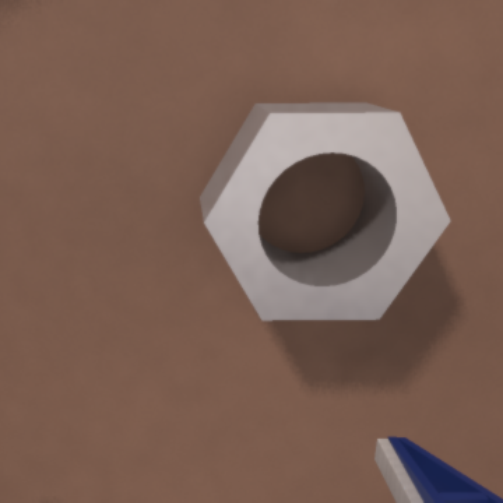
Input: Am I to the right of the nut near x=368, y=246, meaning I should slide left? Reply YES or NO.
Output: NO.
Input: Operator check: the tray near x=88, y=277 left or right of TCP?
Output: left
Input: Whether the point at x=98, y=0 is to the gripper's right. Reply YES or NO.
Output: NO.
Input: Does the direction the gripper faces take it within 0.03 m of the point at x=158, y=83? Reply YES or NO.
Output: NO.
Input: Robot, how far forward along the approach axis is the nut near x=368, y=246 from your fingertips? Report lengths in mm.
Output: 14
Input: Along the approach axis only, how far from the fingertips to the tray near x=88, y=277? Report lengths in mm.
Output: 27
